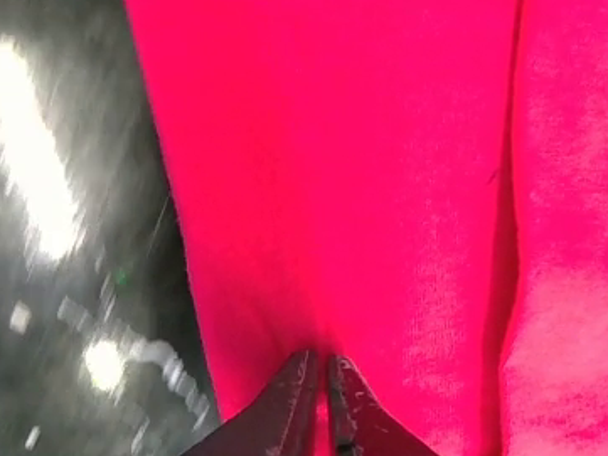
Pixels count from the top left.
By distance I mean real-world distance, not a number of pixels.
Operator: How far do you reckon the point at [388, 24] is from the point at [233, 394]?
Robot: Straight line: 8.4 centimeters.
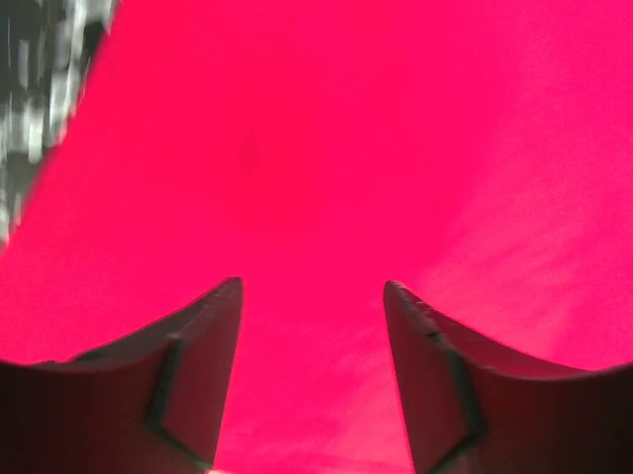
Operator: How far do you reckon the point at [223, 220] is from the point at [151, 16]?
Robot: Straight line: 10.3 centimeters.
